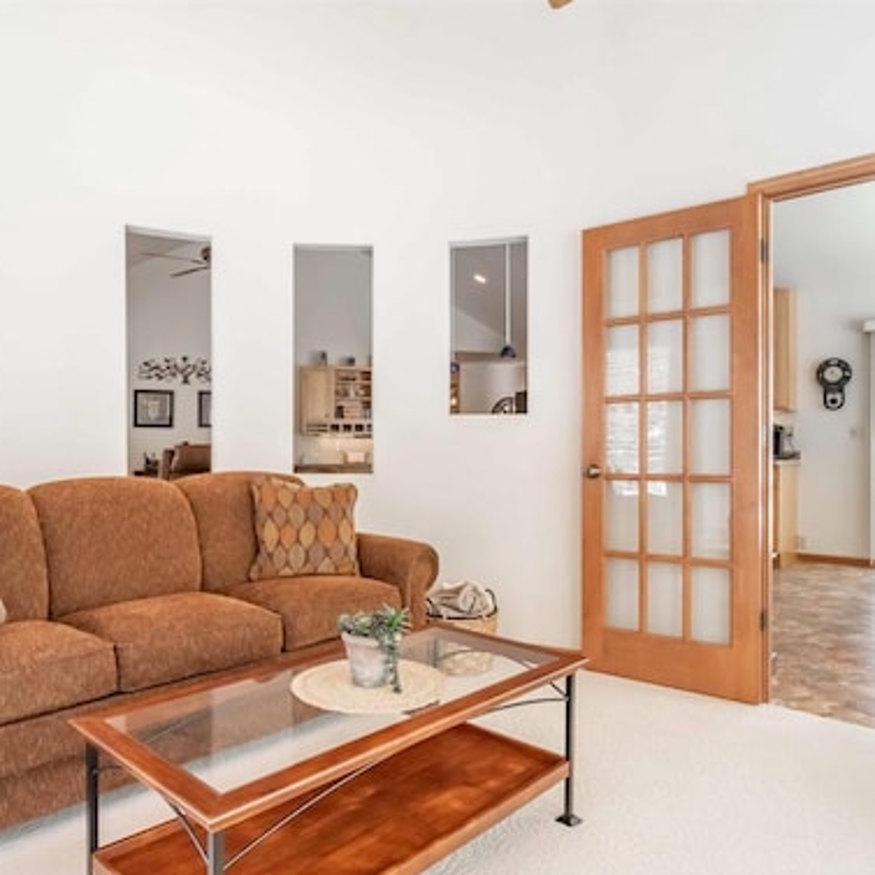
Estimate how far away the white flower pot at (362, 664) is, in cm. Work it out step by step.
Opposite edges: (365, 637), (365, 688)
Physical size ≈ 13.1 cm
Size in the image = 688 − 637 = 51 px
Focal length ≈ 730 px
Depth = focal length × physical size / size in the image = 730 × 13.1 / 51 = 187.5 cm
